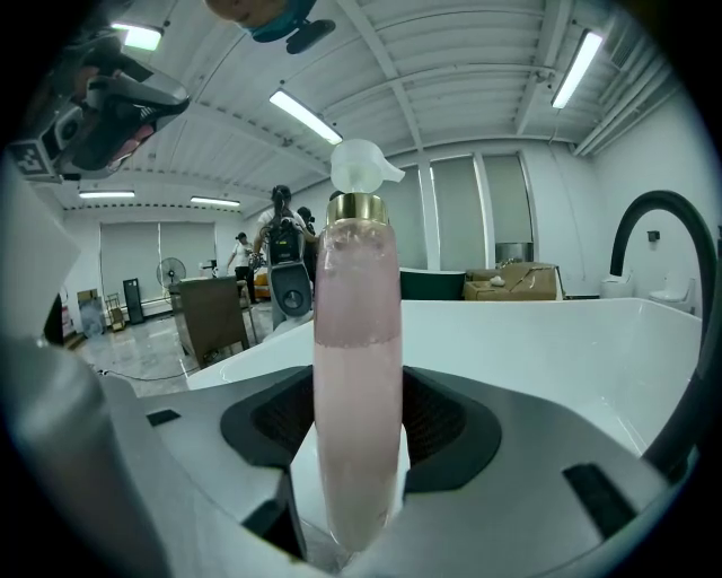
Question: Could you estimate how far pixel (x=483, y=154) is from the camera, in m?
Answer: 2.050 m

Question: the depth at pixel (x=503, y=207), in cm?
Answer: 210.9 cm

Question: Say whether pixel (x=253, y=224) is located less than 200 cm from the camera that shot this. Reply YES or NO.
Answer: NO

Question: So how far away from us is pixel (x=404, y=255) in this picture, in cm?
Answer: 300.7 cm

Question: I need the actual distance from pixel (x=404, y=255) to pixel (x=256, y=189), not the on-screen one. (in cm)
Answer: 387.9 cm

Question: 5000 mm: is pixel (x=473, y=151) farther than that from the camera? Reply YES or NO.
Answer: NO

